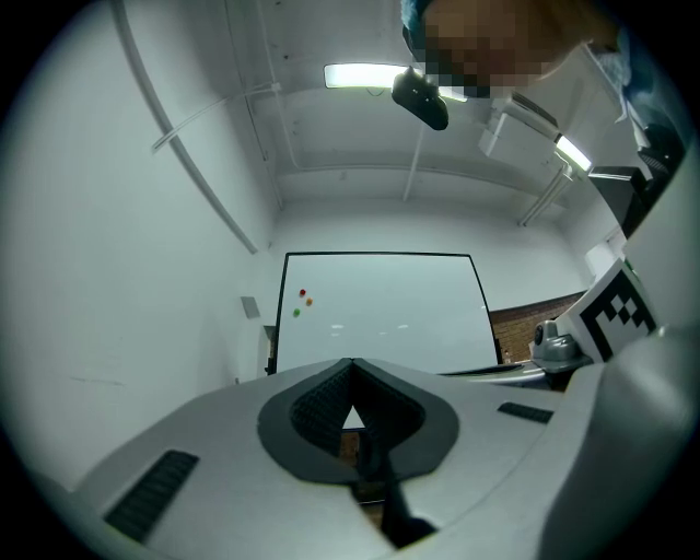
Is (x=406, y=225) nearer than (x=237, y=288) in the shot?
No

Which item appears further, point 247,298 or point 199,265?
point 247,298

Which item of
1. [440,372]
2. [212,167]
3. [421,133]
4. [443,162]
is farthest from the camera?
[443,162]

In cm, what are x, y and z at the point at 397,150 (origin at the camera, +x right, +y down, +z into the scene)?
(55.8, -153.5, 161.5)

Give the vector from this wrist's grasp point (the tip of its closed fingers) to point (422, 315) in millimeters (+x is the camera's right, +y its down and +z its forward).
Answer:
(357, 125, 672)

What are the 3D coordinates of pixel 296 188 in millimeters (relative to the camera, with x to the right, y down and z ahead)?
(-675, -1161, 1882)

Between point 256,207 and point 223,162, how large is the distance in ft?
1.845

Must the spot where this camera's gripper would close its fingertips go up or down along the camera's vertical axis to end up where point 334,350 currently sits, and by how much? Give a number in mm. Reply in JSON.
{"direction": "down", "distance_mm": 260}

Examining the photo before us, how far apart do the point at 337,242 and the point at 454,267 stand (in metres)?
1.192

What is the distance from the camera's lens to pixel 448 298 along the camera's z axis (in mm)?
826

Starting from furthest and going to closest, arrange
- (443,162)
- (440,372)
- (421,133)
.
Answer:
1. (443,162)
2. (421,133)
3. (440,372)

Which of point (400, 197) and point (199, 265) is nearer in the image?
point (199, 265)

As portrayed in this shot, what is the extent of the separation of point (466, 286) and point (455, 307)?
175 millimetres

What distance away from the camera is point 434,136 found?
143.8 cm

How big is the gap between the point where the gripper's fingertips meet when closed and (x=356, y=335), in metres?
0.651

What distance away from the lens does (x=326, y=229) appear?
183.2 cm

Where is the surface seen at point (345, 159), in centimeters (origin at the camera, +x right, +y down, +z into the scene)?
(-6.2, -146.1, 172.9)

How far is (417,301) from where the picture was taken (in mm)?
813

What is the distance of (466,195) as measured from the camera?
1.948 m

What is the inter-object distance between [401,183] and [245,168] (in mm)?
1748

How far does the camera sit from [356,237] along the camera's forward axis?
1.777 metres

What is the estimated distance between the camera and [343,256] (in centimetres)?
90.4

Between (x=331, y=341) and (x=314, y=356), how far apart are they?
0.329 feet

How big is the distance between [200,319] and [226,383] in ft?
1.759

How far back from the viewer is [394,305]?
2.618 feet

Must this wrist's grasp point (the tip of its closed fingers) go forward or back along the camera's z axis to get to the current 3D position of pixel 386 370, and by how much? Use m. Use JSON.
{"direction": "back", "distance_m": 0.025}

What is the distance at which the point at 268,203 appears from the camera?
5.510 feet
